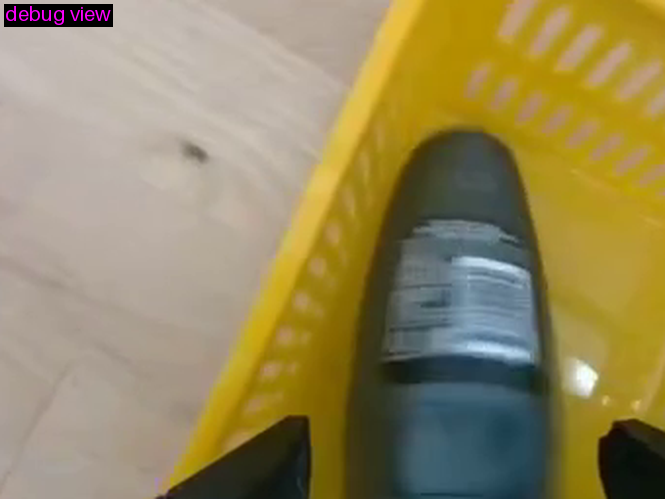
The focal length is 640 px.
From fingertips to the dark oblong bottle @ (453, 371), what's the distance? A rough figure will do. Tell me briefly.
Something like 2 cm.

